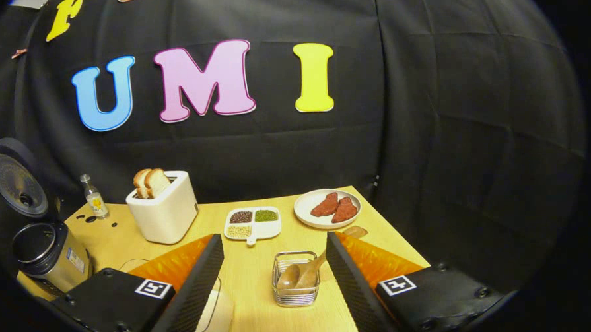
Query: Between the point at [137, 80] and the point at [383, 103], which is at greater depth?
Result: Farther: the point at [383, 103]
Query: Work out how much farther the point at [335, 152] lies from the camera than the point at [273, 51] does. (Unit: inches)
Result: Depth difference is 8.8 inches.
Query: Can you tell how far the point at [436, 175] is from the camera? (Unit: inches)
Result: 30.7 inches.
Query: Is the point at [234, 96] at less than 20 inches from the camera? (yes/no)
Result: no
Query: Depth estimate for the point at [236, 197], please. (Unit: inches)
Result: About 32.7 inches.
